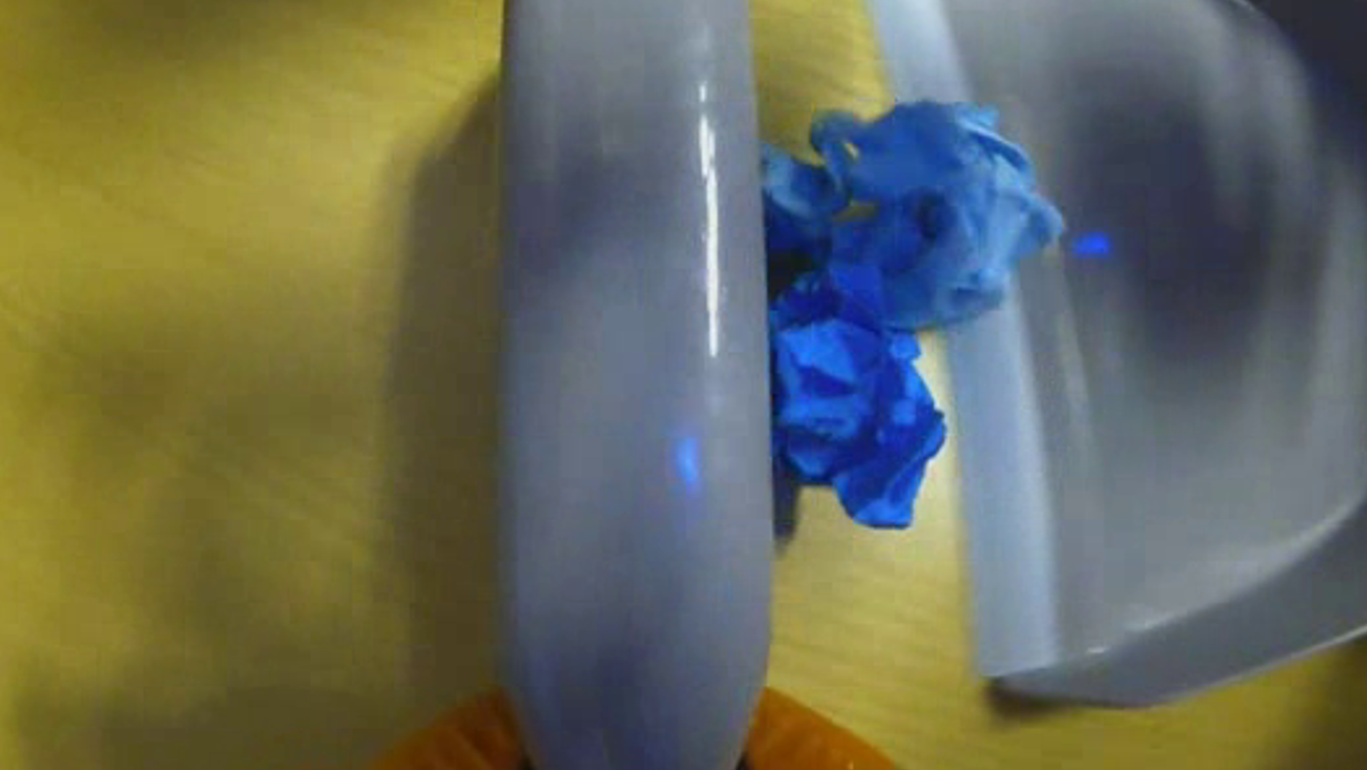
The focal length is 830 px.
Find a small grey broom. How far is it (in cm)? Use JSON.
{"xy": [632, 343], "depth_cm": 10.9}
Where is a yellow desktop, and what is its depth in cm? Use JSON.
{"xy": [19, 395], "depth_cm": 15.5}
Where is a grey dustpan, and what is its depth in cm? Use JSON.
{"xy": [1245, 291], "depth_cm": 16.3}
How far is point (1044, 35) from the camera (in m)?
0.181
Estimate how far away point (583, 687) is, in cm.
9.8
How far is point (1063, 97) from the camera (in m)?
0.176
